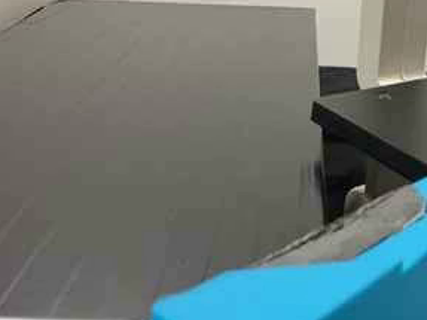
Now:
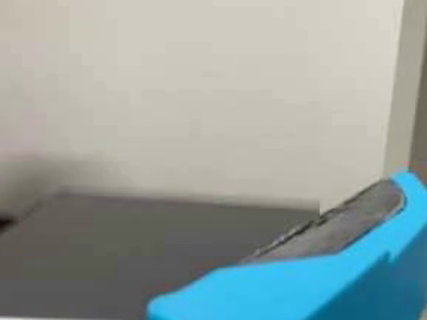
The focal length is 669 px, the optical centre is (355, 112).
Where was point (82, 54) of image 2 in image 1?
out of view
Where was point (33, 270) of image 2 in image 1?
[42, 52]
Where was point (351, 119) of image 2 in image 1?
out of view
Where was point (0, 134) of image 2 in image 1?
out of view
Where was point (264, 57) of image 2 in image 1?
out of view
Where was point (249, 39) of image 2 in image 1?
out of view
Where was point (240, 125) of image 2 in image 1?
out of view
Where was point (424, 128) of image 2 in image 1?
out of view
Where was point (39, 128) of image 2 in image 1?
out of view
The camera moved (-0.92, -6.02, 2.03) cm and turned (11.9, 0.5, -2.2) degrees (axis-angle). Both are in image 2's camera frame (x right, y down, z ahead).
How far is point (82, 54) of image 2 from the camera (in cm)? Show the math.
Same point in image 1: out of view, so can't triangulate
Depth ≈ 95.2 cm
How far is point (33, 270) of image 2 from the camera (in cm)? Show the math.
Same point in image 1: (42, 52)
Lens distortion: small
With the camera's turn undone = (42, 52) rotated by (-11.9, -0.5, 2.2) degrees = (34, 179)
Disparity in y = 179 - 270 = -91 px
Pixels from centre = 179 - 112 = 67 px
Depth = (focal length × move down - pixels from centre × move ahead) / disparity = (669 × (-6.02) - 67 × 2.03) / (-91) = (-4027.38 - 136.01) / (-91) = -4163.39 / (-91) = 45.8 cm
